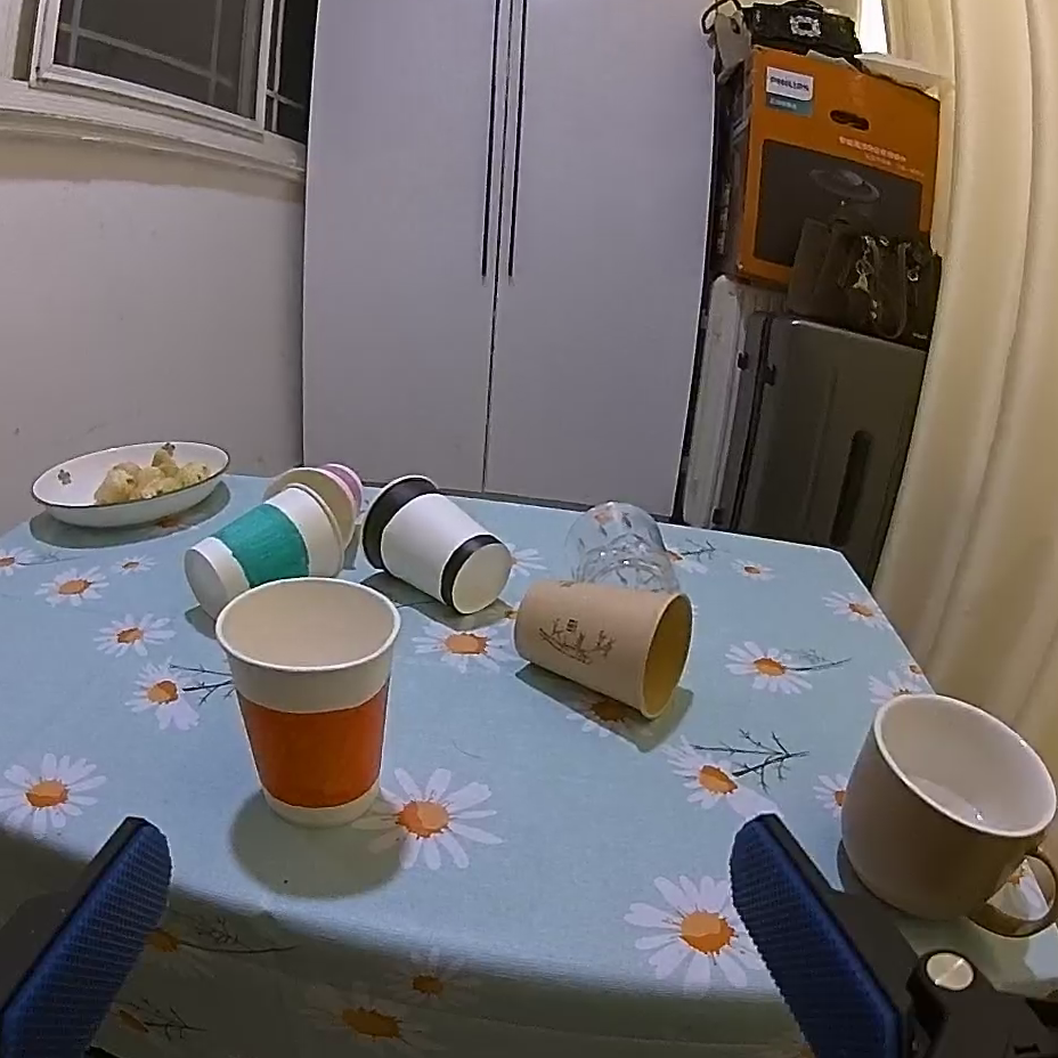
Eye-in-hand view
Prompt: If you read the image row by row starting at the bottom edge, which of the beige cup at [951, 851] or the teal-banded cup at [285, 537] comes up first?
Response: The beige cup.

Prompt: Reading the image from right to left, which do you come to first, the teal-banded cup at [285, 537] or the tan cup at [615, 640]?
Response: The tan cup.

Prompt: If the beige cup at [951, 851] is handed over to where the tan cup at [615, 640] sits, which way does it travel in the image, right or left?
Response: Left.

Prompt: Which edge of the image, right or left, should be trimmed inward to remove the teal-banded cup at [285, 537] while keeping the beige cup at [951, 851]?
Response: Left.

Prompt: Lowering the maximum range of a depth filter until one of the beige cup at [951, 851] or the teal-banded cup at [285, 537] is dropped, which goes first?
Response: The teal-banded cup.

Prompt: Plotting raw top-origin pixel (x, y) centers on a standard y-up chart, which point sits nearer the chart's bottom, the beige cup at [951, 851] or the teal-banded cup at [285, 537]?
Response: The teal-banded cup.

